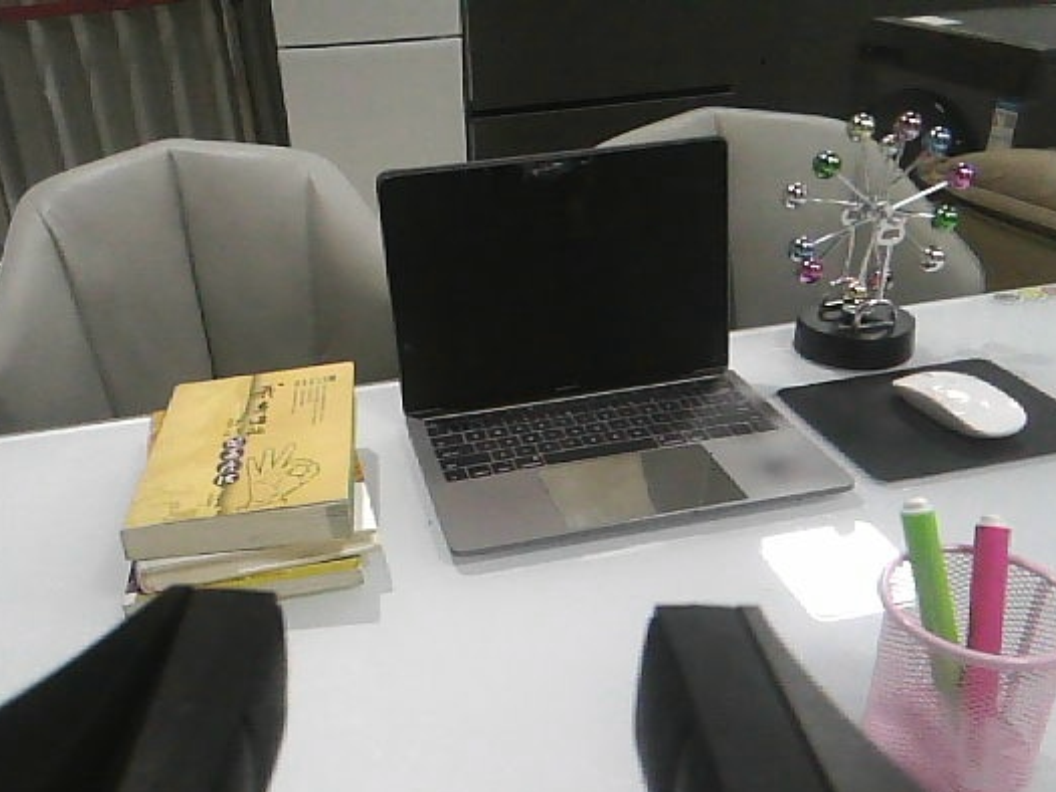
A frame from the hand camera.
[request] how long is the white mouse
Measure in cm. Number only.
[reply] 10.1
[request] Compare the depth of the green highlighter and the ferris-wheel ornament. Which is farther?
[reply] ferris-wheel ornament
